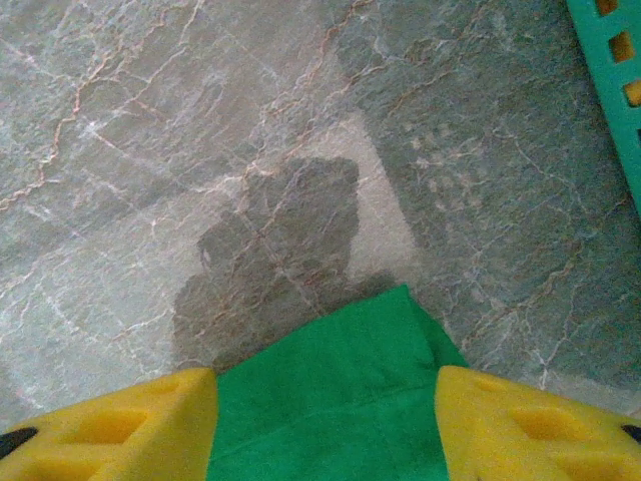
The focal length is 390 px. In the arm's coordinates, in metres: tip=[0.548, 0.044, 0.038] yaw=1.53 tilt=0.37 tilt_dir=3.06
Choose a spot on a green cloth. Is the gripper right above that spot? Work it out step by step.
Green cloth: at (333, 403)
Where the gripper would land: (325, 364)
Error right in the image ≈ 0.002 m
Error up in the image ≈ -0.011 m
Image right, in the arm's axes = (cos(yaw), sin(yaw)) = (cos(1.53), sin(1.53)) = (0.041, 0.999)
Image up, in the arm's axes = (-sin(yaw), cos(yaw)) = (-0.999, 0.041)
Move = error right · image right + error up · image up = 0.002 · (0.041, 0.999) + (-0.011) · (-0.999, 0.041) = (0.011, 0.002) m
Target = tip + move = (0.548, 0.044) + (0.011, 0.002) = (0.559, 0.046) m
Distance to move = √(0.011² + 0.002²) = 0.011 m
Lined up (within 0.02 m)? 0.011 < 0.02, so yes
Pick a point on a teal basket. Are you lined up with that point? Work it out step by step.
Teal basket: at (606, 24)
Where the gripper would land: (325, 364)
Error right in the image ≈ 0.063 m
Error up in the image ≈ 0.083 m
Image right, in the arm's axes = (cos(yaw), sin(yaw)) = (cos(1.53), sin(1.53)) = (0.041, 0.999)
Image up, in the arm's axes = (-sin(yaw), cos(yaw)) = (-0.999, 0.041)
Move = error right · image right + error up · image up = 0.063 · (0.041, 0.999) + 0.083 · (-0.999, 0.041) = (-0.080, 0.066) m
Target = tip + move = (0.548, 0.044) + (-0.080, 0.066) = (0.468, 0.110) m
Distance to move = √((-0.080)² + 0.066²) = 0.104 m
Lined up (within 0.02 m)? 0.104 ≥ 0.02, so no
